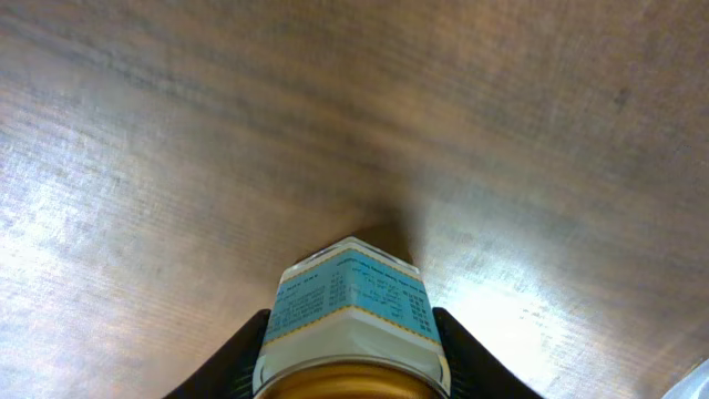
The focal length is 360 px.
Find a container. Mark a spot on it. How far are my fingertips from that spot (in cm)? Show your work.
Where the fingertips would meet: at (352, 327), depth ≈ 9.5 cm
Container: at (352, 347), depth ≈ 6.7 cm
Ahead = object depth − fingertip depth = 6.7 − 9.5 = -2.8 cm
Right of the fingertips ≈ 0.0 cm
Down from the fingertips ≈ -0.6 cm
Straight-line distance = √(ahead² + right² + down²) = √((-2.8)² + 0.0² + (-0.6)²) = 2.9 cm
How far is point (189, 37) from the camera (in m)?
0.083
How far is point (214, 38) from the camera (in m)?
0.083
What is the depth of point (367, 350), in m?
0.067
